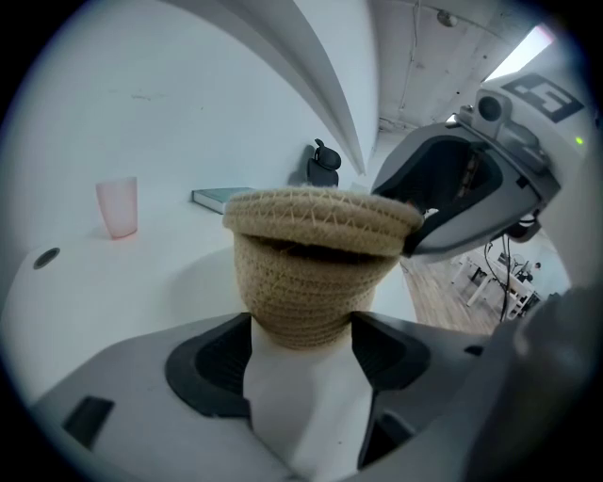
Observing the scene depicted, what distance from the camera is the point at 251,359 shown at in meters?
0.089

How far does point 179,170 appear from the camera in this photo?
0.993 feet

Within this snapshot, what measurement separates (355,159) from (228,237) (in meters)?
2.986

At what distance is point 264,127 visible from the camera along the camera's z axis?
0.497 meters

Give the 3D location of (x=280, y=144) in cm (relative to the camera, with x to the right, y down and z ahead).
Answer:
(-12.0, -49.9, 63.3)

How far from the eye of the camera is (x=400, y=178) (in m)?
0.078

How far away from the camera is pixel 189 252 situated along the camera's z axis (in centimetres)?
18.0

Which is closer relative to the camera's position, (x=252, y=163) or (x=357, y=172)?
(x=252, y=163)

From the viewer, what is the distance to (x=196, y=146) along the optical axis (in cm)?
31.3

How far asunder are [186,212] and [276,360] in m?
0.386

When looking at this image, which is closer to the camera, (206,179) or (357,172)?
(206,179)

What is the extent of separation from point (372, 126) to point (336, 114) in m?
1.957

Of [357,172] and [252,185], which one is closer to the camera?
[252,185]

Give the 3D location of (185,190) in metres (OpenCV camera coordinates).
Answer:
(-0.361, -0.158, 0.343)

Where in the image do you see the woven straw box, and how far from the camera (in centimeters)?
(301, 292), 6.7 centimeters

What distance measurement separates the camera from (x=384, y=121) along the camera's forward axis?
3014 mm

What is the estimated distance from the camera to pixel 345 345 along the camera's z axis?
0.123 meters

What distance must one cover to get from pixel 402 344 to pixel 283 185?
2.853ft
